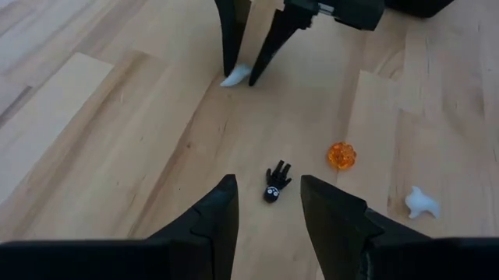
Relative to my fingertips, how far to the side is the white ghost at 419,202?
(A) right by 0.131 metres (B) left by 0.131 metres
A
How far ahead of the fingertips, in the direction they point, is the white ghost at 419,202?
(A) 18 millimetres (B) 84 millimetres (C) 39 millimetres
B
